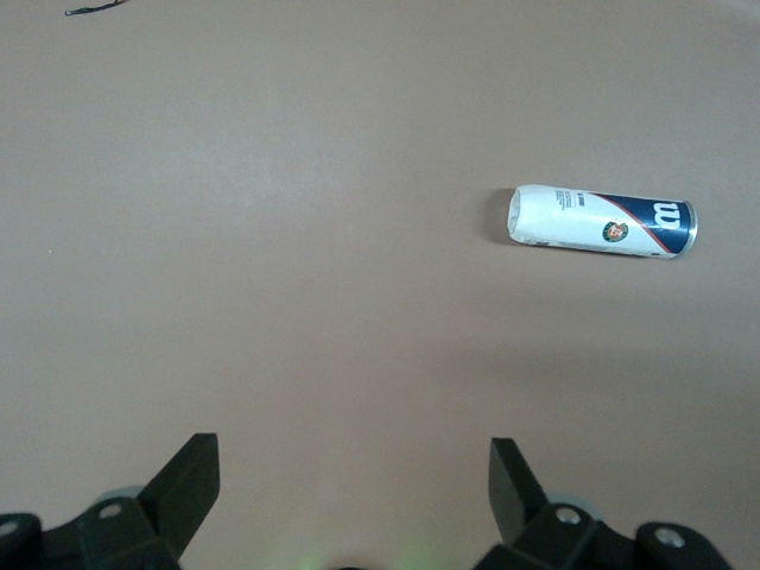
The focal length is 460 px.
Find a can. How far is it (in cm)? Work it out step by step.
Location: (550, 216)
Edges: (509, 212), (696, 232)
Apparent size = sqrt((696 - 509)^2 + (232 - 212)^2) = 188 px
Real size ≈ 22.3 cm
Distance from the camera = focal length * real size / apparent size = 460 * 22.3 / 188 = 54.6 cm
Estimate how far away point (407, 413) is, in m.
0.671
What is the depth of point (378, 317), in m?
0.653
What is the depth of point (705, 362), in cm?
64.8
